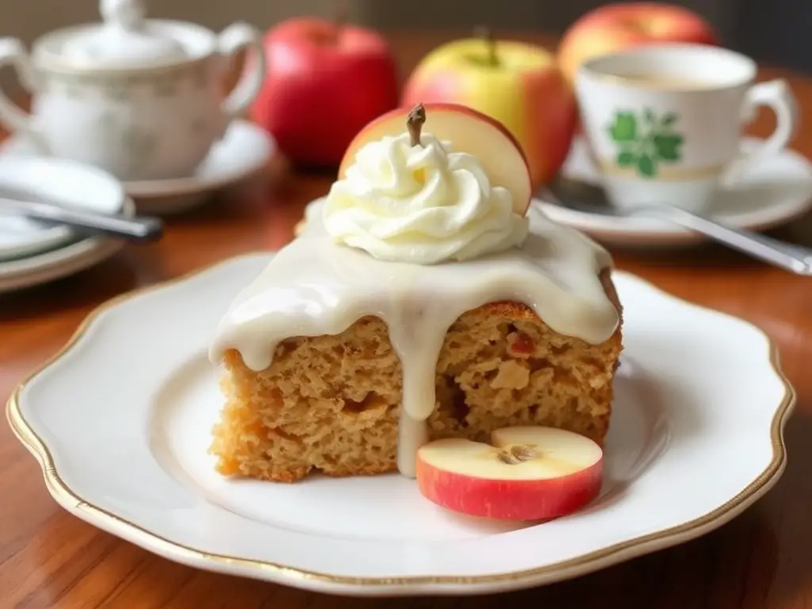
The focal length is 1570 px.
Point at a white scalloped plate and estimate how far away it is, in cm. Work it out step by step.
Position in the image: (382, 526)
Edge pixels: (19, 435), (780, 458)
Span in pixels = √((780 - 19)² + (458 - 435)²) = 761 px
True span ≈ 23.2 cm
Distance from the camera = focal length × true span / span in pixels = 1570 × 23.2 / 761 = 47.9 cm
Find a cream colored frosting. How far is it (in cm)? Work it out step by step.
Position in the image: (414, 304)
Edge pixels: (223, 319), (603, 288)
Span in pixels = √((603 - 223)² + (319 - 288)²) = 381 px
True span ≈ 11.7 cm
Distance from the camera = focal length × true span / span in pixels = 1570 × 11.7 / 381 = 48.2 cm
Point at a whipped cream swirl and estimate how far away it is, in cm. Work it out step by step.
Position in the image: (419, 204)
Edge pixels: (331, 192), (527, 221)
Span in pixels = √((527 - 331)² + (221 - 192)²) = 198 px
True span ≈ 6.3 cm
Distance from the camera = focal length × true span / span in pixels = 1570 × 6.3 / 198 = 50.0 cm
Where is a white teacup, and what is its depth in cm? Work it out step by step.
Position in the image: (675, 120)
Edge pixels: (585, 130), (795, 107)
Span in pixels = √((795 - 585)² + (130 - 107)²) = 211 px
True span ≈ 8.9 cm
Distance from the camera = focal length × true span / span in pixels = 1570 × 8.9 / 211 = 66.2 cm
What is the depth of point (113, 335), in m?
0.543
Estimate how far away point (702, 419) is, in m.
0.494
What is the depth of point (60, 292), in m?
0.615
